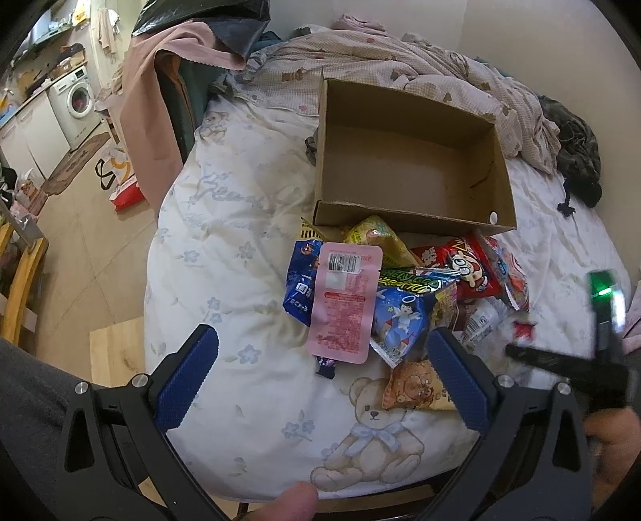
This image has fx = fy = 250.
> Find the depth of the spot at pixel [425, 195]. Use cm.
35.8 centimeters
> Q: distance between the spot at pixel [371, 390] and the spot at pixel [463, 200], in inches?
13.1 inches
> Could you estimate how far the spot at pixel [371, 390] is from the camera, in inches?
8.5 inches
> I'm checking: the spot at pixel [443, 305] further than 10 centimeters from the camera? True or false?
True
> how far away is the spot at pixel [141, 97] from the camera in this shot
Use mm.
353 millimeters
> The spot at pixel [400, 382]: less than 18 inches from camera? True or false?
True
